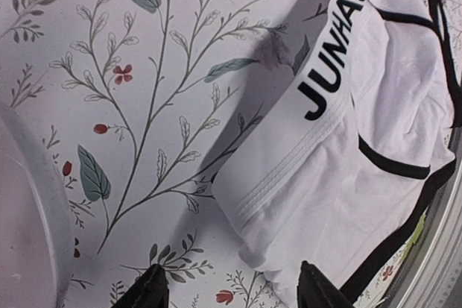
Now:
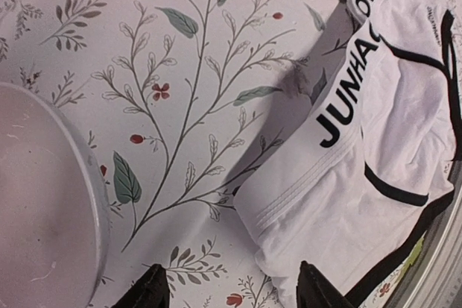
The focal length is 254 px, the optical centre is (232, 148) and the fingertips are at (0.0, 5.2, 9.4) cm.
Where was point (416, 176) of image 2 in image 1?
[416, 146]
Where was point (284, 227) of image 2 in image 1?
[270, 215]
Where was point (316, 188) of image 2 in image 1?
[304, 168]
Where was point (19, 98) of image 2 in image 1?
out of view
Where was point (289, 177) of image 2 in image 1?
[272, 157]
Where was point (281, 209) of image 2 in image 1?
[265, 195]
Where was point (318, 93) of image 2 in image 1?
[301, 61]
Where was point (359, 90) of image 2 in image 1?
[346, 54]
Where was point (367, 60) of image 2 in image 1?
[352, 21]
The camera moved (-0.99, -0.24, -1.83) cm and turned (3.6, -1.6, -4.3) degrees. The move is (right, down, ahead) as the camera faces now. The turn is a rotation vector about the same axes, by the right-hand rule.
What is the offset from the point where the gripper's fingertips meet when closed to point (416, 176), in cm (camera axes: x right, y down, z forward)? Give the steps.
Same point in image 1: (416, 146)
Lens distortion: too large to triangulate
Depth ~ 17.9 cm
Right of the camera ~ 15.9 cm
Down from the camera ~ 2.4 cm
Offset = (right, down, depth) - fingertips = (15.9, 2.4, 17.9) - (0.0, 5.2, 9.4) = (15.9, -2.8, 8.5) cm
Would the fingertips close on that exact spot? no
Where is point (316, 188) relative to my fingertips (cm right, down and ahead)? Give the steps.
Same point in image 1: (304, 168)
Lens distortion: small
Corrected for the turn = (304, 168) rotated by (-3.6, 1.6, 4.3) degrees = (310, 190)
Disparity in x = 310 - 316 = -6 px, too small to triangulate
Depth ~ 13.4 cm
Right of the camera ~ 4.6 cm
Down from the camera ~ 2.2 cm
Offset = (right, down, depth) - fingertips = (4.6, 2.2, 13.4) - (0.0, 5.2, 9.4) = (4.6, -3.0, 4.0) cm
Would the fingertips close on that exact spot? no
